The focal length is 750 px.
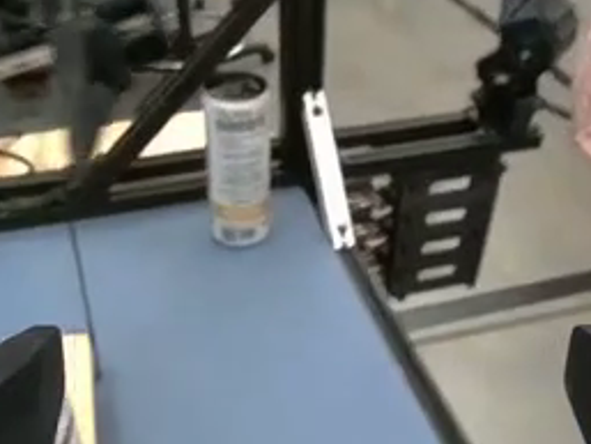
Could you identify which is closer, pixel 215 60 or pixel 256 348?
pixel 256 348

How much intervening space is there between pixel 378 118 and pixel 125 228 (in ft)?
6.926

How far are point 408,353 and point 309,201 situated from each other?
22.6 centimetres

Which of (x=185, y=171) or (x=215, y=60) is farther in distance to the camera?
(x=185, y=171)

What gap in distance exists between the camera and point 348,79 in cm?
298.8

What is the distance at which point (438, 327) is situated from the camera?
1918 millimetres

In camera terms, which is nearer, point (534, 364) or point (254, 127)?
point (254, 127)

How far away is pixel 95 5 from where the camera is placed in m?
0.395

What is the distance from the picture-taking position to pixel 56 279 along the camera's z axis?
26.11 inches

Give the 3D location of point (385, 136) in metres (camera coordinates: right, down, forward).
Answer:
(0.102, -0.098, 0.869)

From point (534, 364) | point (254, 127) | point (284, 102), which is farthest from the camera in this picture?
point (534, 364)

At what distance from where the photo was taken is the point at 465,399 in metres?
1.737

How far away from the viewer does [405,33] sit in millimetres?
3392

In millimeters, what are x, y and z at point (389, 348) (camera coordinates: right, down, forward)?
(76, 103, 612)

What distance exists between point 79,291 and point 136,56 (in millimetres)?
311

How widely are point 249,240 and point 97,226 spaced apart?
154mm

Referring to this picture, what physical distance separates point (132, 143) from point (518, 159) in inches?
81.54

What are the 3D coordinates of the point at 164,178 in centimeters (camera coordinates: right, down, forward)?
(-14.0, -4.6, 78.5)

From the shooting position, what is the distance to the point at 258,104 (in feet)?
2.100

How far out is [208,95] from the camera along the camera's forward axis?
64.6cm

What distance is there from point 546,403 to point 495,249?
1.859 feet

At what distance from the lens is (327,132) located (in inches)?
29.55

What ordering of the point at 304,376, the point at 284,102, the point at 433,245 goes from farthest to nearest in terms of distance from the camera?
the point at 433,245
the point at 284,102
the point at 304,376
